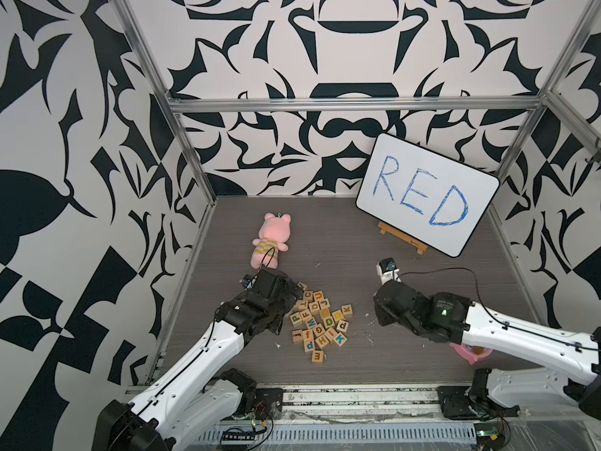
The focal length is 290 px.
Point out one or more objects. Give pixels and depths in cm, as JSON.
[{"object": "wooden block brown E", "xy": [317, 356], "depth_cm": 80.9}, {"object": "wooden block green P", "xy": [296, 319], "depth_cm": 87.4}, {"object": "whiteboard with RED text", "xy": [439, 200], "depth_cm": 95.1}, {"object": "small wooden easel", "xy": [421, 246], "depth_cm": 101.9}]
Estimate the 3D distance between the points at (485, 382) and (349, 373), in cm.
33.8
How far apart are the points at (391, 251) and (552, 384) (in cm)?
60.3
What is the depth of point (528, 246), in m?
1.035
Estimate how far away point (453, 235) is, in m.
0.944
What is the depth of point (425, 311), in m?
0.561
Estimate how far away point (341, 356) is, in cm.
83.2
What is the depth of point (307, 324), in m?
0.865
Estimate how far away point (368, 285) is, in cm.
97.2
